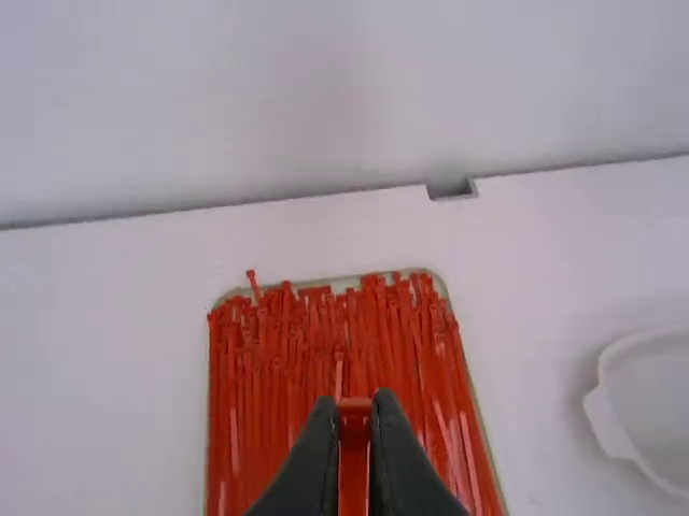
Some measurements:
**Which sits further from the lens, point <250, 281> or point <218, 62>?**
Point <250, 281>.

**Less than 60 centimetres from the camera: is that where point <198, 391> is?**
Yep.

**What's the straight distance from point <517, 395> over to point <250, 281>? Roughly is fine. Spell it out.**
Thirty-one centimetres.

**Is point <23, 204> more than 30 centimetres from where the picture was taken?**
Yep.

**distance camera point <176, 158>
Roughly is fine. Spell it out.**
Fifty centimetres.

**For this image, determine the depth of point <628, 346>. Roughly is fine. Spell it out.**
Forty-one centimetres.

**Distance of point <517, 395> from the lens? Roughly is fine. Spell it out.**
Forty-two centimetres.

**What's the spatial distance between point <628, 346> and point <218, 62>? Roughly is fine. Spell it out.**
Forty-nine centimetres.

